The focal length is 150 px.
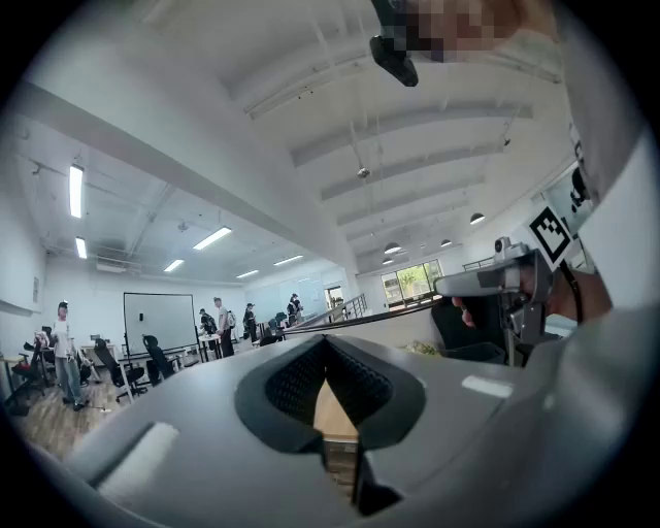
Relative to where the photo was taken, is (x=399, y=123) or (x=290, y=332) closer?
(x=290, y=332)

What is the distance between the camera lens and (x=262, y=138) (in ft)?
5.45

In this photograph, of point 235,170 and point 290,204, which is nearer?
point 235,170

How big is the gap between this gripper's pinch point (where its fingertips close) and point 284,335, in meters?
1.53

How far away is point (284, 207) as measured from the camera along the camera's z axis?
6.133 feet

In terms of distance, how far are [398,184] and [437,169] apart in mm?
1235

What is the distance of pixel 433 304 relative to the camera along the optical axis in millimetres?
1031

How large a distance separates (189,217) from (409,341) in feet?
15.30

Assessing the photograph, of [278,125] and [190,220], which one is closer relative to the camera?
[278,125]

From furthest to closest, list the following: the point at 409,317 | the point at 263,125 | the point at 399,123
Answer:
1. the point at 399,123
2. the point at 263,125
3. the point at 409,317

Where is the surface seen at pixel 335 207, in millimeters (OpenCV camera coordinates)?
(244, -1621, 4541)

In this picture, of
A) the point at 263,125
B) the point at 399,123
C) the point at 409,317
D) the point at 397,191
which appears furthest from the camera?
the point at 397,191

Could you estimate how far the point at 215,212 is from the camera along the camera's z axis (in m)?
3.18

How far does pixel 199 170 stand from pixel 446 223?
7.98 metres

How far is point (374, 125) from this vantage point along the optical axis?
2.09 meters

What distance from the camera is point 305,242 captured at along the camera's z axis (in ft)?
8.15

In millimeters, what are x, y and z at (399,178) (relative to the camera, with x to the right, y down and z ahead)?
(1958, -2248, 3719)

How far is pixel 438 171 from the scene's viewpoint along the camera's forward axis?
353.3cm

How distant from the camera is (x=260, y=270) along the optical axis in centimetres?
689.9

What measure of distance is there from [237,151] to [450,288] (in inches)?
70.82

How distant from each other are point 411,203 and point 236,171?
529.1cm

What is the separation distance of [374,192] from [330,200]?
1311 millimetres

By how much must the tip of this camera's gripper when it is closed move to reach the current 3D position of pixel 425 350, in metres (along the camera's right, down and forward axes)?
(0.575, 0.477, 0.654)

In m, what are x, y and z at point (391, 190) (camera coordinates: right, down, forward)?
(1.888, -2.112, 4.182)

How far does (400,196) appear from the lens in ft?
15.12

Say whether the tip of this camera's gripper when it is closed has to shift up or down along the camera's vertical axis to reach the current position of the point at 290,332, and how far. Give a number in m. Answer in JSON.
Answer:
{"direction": "down", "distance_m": 0.625}

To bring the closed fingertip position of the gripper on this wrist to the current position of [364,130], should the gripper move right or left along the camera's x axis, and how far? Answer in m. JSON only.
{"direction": "right", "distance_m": 0.626}
